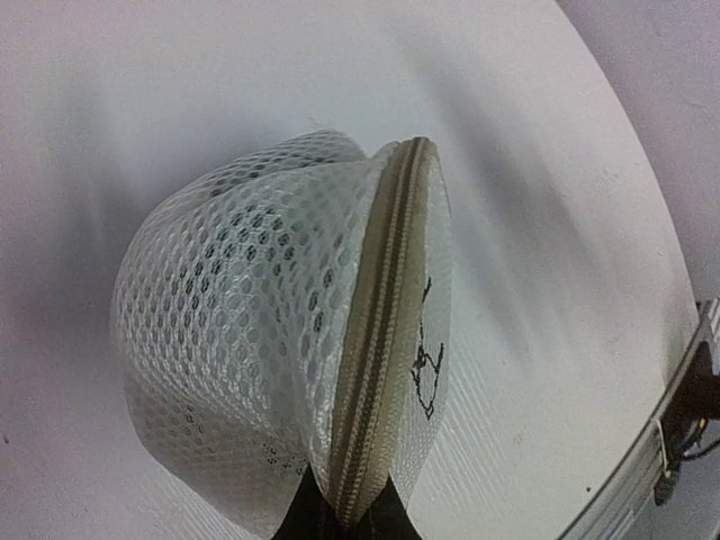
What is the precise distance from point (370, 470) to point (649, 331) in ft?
1.545

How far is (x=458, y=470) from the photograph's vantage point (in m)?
0.248

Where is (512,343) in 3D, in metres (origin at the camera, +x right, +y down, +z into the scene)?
(0.128, 0.063, 0.282)

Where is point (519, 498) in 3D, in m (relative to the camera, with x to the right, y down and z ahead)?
(0.143, 0.199, 0.262)

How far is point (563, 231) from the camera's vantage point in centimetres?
32.6

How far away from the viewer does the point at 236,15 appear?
0.251 m

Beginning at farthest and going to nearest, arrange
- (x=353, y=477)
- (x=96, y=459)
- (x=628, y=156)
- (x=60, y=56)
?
(x=628, y=156) → (x=60, y=56) → (x=96, y=459) → (x=353, y=477)

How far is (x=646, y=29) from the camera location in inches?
14.62

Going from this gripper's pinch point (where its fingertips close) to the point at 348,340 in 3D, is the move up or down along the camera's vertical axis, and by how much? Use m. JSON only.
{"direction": "up", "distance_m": 0.040}

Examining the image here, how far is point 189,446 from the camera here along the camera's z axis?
10.5 cm

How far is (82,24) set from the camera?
20.6cm

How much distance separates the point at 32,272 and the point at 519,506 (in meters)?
0.401

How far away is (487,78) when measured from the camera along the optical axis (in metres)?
0.328

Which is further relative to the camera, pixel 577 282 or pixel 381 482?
pixel 577 282

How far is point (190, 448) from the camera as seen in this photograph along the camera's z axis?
0.105 metres

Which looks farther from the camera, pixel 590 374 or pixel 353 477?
pixel 590 374

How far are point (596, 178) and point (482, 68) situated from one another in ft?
0.591

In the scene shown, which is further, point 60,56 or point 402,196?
point 60,56

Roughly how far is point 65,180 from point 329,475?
23.6cm

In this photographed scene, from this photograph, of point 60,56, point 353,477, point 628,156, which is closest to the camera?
point 353,477

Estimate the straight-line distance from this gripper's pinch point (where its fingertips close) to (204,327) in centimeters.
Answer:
5.2

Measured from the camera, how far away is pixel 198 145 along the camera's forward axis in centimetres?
22.6

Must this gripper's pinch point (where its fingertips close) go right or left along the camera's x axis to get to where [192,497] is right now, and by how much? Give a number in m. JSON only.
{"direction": "left", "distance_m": 0.093}

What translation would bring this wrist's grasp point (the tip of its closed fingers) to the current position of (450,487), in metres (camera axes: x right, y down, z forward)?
(0.074, 0.111, 0.150)

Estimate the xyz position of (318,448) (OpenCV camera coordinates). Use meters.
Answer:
(-0.006, 0.034, 0.065)

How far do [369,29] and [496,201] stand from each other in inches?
7.25

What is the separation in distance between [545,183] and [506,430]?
0.224 meters
